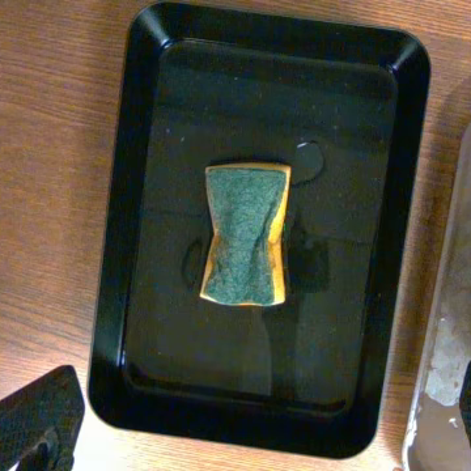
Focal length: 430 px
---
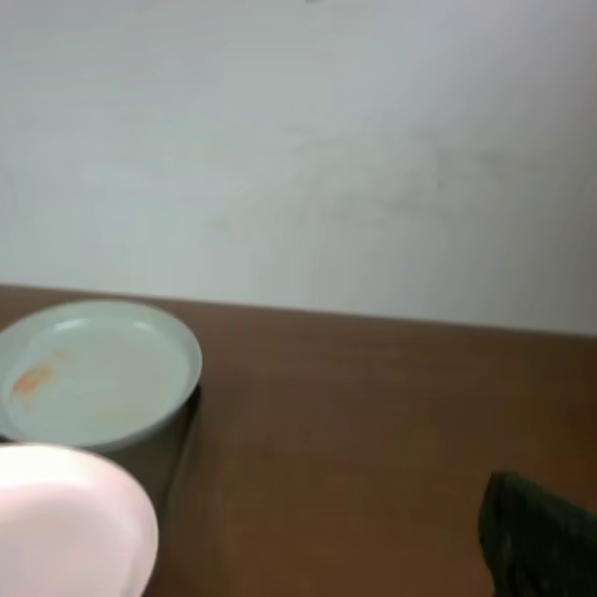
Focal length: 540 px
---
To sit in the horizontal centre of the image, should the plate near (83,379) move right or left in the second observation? right
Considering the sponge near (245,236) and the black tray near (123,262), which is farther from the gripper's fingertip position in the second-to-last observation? the black tray
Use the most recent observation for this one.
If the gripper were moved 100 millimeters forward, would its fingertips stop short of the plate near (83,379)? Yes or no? yes
